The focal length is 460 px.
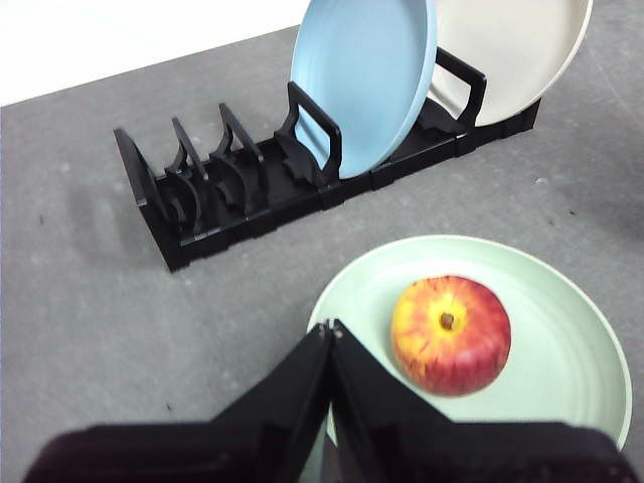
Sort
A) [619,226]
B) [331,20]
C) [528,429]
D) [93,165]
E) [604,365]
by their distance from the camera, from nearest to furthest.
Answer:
[528,429] → [604,365] → [619,226] → [331,20] → [93,165]

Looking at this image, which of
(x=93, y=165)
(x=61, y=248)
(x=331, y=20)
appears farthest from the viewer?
(x=93, y=165)

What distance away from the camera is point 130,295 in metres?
0.378

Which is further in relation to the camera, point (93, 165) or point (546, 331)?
point (93, 165)

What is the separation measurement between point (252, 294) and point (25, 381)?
171mm

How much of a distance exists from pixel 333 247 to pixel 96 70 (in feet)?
1.582

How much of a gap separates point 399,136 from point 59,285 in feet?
1.027

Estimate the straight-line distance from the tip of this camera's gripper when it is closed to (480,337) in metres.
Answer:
0.158

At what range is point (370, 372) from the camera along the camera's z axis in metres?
0.096

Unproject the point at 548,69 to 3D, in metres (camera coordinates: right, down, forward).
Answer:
(0.196, -0.155, 0.411)

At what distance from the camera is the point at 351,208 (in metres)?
0.433

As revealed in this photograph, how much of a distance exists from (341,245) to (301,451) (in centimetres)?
32.1

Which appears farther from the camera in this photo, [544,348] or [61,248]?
[61,248]

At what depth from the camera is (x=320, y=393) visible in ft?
0.344

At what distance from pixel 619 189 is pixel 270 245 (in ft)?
1.058

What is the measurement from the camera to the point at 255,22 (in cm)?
70.3

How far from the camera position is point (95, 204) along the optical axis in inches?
18.24

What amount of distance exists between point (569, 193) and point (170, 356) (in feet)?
1.217

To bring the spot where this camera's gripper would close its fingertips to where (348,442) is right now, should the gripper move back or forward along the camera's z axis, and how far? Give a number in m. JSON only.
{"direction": "back", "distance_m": 0.039}

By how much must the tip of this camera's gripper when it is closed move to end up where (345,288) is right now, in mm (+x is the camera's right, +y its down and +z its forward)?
(12, 8, 212)

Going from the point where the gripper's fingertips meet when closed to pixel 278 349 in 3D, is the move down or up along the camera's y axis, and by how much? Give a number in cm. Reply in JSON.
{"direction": "down", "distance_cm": 5.1}

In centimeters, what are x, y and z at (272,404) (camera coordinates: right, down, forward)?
(-1.1, 3.0, 8.4)

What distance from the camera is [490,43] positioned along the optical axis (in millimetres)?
470

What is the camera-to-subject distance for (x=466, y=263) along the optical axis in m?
0.359

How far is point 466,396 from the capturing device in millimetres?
290

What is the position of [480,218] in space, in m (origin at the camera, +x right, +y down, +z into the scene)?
(0.135, -0.021, 0.412)

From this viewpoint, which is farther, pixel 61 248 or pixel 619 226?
pixel 61 248
